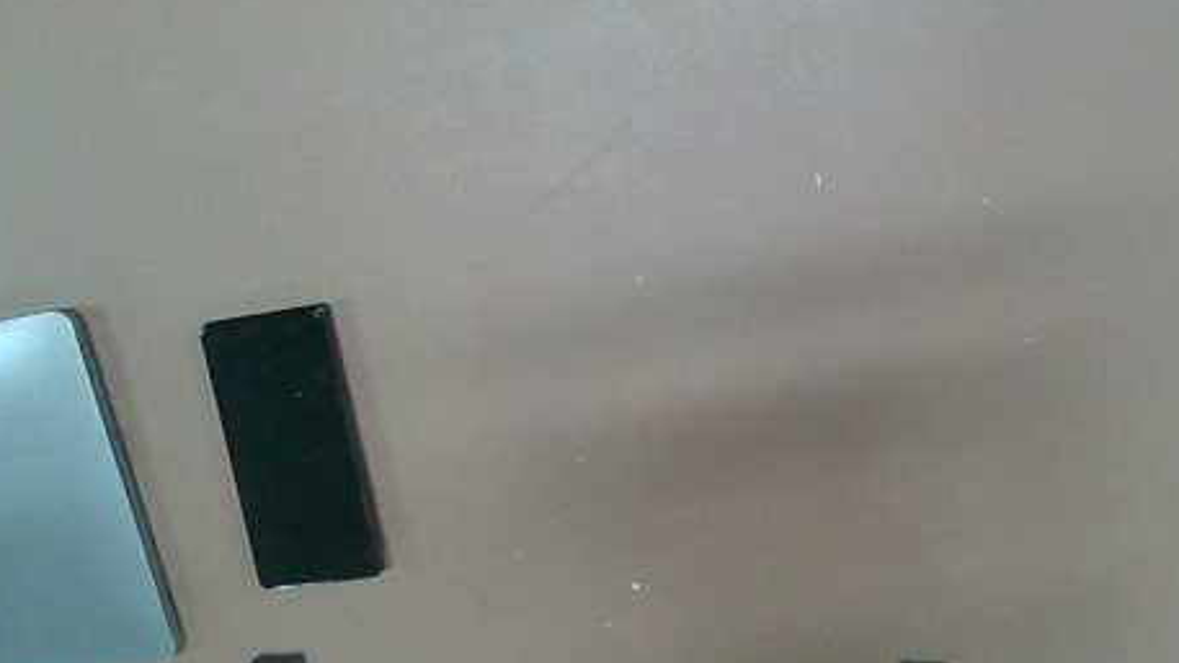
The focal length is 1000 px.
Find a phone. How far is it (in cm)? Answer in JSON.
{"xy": [274, 362], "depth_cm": 54.8}
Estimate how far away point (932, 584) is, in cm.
56.9
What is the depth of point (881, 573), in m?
0.569
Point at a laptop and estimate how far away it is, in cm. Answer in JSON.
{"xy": [6, 568], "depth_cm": 57.3}
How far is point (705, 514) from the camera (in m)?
0.565
